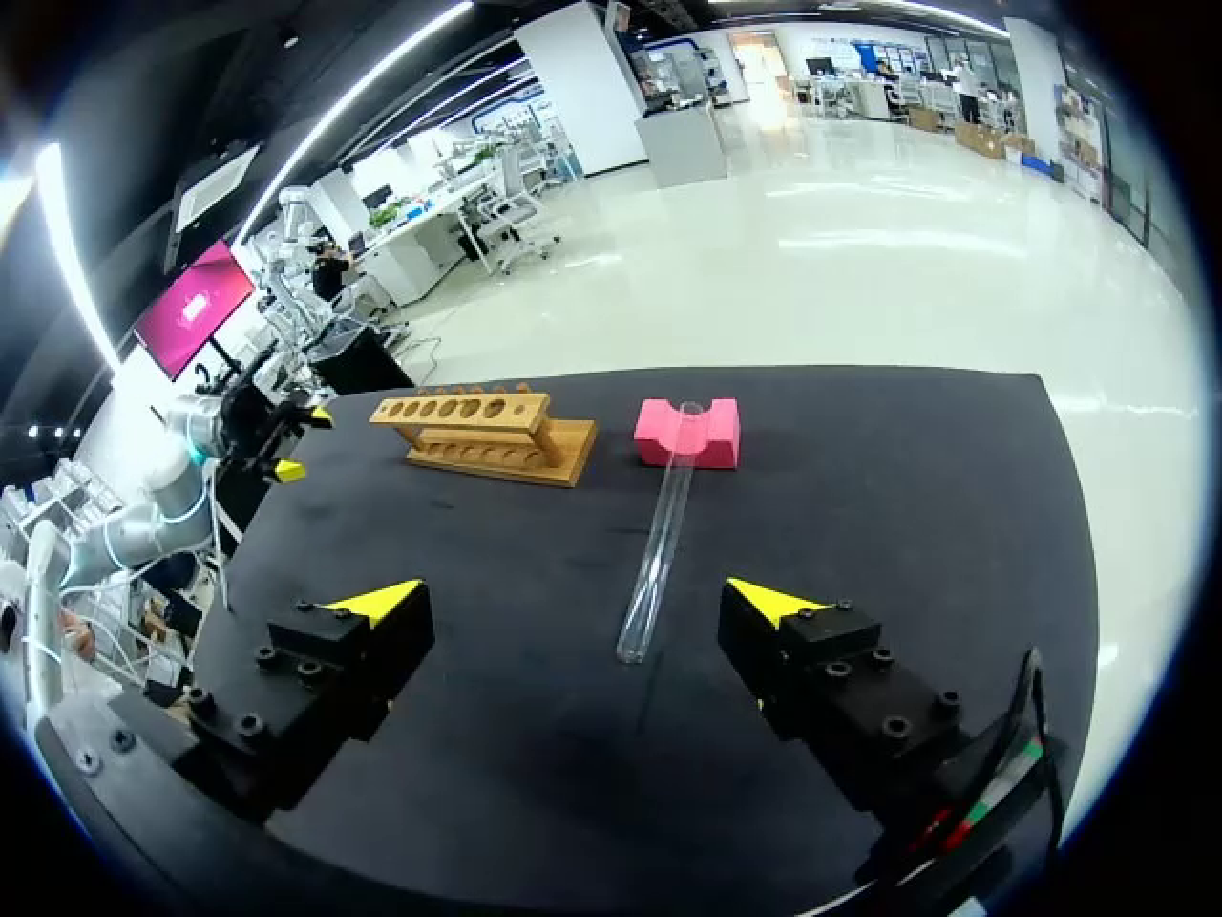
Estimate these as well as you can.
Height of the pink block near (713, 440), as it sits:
0.04 m
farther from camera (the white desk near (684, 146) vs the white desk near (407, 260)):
the white desk near (407, 260)
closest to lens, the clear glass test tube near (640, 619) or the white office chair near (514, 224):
the clear glass test tube
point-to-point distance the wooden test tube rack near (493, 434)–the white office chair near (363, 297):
3.87 m
